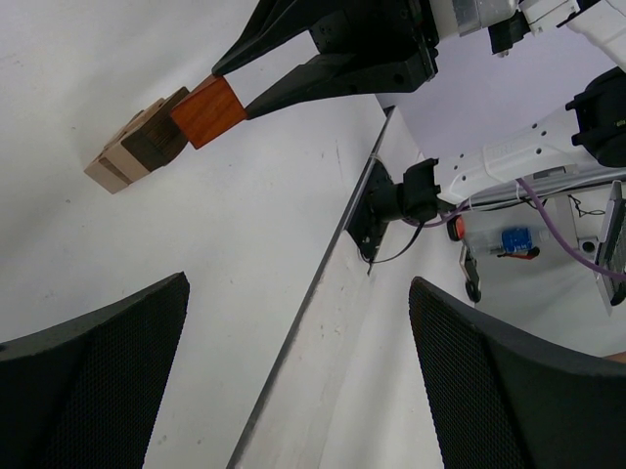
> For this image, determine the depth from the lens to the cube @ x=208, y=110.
Roughly 24 cm from the viewpoint.
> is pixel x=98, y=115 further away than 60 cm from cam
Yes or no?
No
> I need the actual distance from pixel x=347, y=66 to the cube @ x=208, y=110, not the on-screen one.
About 9 cm apart.
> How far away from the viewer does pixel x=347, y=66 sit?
Pixel x=347, y=66 sits about 24 cm away.
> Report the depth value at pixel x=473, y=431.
9 cm.
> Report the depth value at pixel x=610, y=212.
67 cm, roughly.
